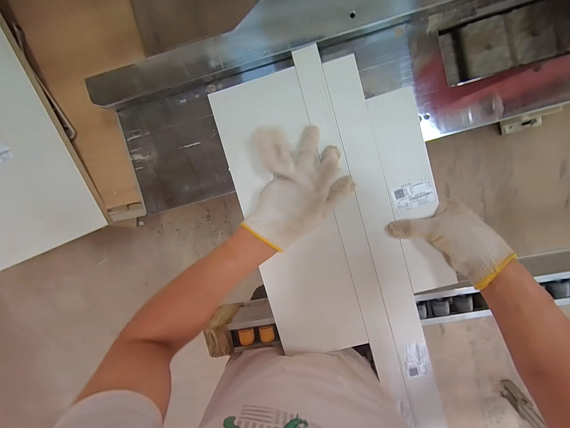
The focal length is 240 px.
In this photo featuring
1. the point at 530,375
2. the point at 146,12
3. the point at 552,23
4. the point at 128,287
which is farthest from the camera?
the point at 128,287

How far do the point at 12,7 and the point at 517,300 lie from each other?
958 mm

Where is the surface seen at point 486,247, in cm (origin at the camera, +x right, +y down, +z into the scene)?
(25.5, 4.3, 30.9)

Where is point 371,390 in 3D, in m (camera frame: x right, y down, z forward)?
(0.117, 0.240, 0.331)

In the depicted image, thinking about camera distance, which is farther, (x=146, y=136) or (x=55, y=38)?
(x=55, y=38)

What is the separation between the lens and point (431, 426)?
408mm

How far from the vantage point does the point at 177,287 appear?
0.332 metres

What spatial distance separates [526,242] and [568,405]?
166.1 centimetres

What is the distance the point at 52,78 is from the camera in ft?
1.552

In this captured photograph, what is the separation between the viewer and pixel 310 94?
0.366 metres

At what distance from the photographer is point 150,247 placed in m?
1.506

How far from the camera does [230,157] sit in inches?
15.08

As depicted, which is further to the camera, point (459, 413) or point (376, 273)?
point (459, 413)

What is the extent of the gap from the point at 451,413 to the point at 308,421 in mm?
2013

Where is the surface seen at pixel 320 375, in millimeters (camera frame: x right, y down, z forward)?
(47, 215, 325)

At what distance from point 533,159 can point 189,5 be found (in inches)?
81.31

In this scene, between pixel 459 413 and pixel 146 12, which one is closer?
pixel 146 12

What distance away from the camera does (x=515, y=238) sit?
145.5 cm

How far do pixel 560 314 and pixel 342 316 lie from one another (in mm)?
255

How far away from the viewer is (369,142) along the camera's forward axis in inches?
14.54

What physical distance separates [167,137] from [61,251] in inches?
63.69

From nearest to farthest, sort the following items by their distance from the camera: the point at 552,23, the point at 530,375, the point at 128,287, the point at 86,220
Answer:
the point at 530,375, the point at 552,23, the point at 86,220, the point at 128,287

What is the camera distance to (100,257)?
5.246 ft
